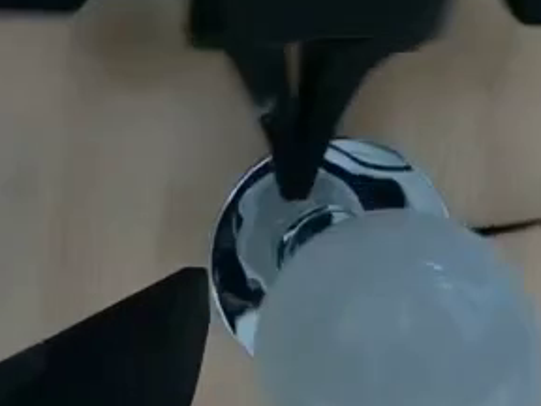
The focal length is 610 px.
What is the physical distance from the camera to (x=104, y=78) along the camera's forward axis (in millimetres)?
248

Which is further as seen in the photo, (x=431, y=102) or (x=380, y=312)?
(x=431, y=102)

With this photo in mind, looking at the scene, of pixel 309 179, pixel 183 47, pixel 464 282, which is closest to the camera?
pixel 464 282

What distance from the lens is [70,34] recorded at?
0.808 ft

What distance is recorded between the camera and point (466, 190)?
0.25m

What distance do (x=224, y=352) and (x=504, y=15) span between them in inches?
7.26

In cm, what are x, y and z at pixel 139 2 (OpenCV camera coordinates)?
(-5.0, -7.9, 24.6)

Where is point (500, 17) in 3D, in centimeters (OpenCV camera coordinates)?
(9.8, -7.9, 24.8)

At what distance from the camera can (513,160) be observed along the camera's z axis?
25.2cm

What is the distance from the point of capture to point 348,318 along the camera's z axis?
0.360 feet

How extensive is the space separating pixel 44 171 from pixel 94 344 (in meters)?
0.19

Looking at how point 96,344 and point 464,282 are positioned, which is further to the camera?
point 464,282

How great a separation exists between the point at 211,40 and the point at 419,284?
0.10m

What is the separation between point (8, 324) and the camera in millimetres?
255

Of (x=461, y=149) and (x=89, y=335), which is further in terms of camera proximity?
(x=461, y=149)

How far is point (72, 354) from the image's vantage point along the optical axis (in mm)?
76

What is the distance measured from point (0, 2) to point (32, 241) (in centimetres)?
11.4

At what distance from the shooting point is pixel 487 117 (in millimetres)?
251

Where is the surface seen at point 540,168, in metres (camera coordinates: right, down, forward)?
(0.118, -0.015, 0.253)

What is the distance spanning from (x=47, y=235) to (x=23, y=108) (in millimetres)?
51

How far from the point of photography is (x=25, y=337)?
0.26m

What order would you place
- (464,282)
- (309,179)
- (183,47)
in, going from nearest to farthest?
1. (464,282)
2. (309,179)
3. (183,47)

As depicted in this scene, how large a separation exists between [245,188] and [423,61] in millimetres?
91
